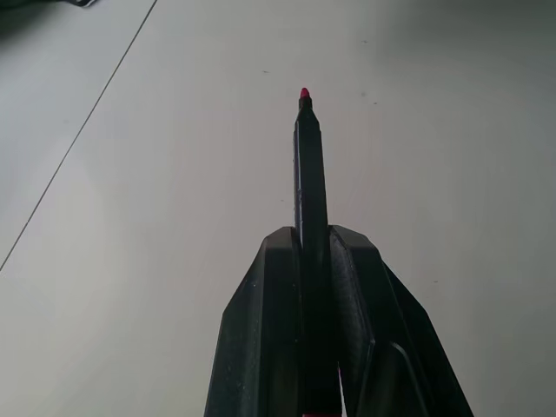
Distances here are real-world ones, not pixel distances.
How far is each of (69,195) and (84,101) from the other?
0.277 feet

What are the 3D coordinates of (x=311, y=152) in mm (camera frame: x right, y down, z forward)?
(10, -17, 102)

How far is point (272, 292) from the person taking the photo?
0.07 metres

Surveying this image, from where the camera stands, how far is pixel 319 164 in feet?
0.33

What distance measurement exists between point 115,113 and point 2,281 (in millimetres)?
136

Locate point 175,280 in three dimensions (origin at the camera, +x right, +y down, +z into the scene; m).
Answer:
(-0.059, 0.041, 0.198)

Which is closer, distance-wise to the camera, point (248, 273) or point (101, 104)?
point (248, 273)

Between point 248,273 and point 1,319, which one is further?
point 1,319

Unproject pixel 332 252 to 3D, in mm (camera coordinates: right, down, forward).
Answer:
(13, 10, 84)

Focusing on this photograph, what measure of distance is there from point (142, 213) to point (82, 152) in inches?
2.85

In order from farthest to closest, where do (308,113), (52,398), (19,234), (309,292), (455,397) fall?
1. (19,234)
2. (52,398)
3. (308,113)
4. (309,292)
5. (455,397)

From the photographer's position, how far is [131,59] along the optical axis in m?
0.28

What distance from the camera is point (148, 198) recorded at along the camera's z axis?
22.4cm

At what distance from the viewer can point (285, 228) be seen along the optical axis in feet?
0.29

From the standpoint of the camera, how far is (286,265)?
7.1 cm

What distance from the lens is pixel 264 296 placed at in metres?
0.06

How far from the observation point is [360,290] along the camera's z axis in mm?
65

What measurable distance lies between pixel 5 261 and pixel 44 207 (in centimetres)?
4.0

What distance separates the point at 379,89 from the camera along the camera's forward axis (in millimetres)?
256

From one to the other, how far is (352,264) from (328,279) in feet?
0.04

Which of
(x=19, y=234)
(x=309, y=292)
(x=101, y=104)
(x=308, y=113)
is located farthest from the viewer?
(x=101, y=104)

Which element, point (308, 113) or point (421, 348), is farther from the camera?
point (308, 113)

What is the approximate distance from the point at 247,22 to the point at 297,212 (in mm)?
268
